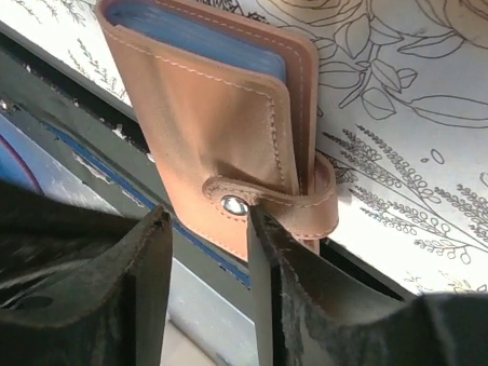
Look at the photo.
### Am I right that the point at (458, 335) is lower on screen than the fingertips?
yes

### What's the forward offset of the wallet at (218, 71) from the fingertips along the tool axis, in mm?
12 millimetres

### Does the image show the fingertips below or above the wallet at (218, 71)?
below

